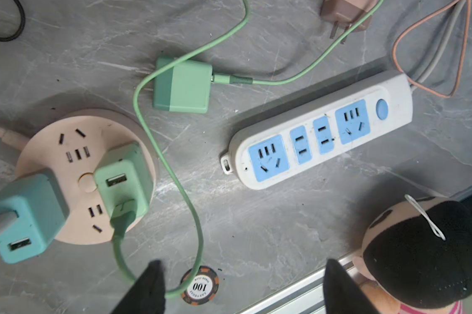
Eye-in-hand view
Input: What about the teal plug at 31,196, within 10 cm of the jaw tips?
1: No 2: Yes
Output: 1
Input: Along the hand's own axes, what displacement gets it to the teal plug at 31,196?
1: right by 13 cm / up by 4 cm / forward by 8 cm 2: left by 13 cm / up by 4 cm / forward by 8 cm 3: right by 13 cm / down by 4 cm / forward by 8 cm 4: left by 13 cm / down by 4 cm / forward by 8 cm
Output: 4
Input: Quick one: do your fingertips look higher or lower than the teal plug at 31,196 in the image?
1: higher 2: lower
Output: 2
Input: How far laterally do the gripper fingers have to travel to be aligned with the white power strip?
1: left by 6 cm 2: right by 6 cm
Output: 2
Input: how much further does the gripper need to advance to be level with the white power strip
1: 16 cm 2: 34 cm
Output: 1
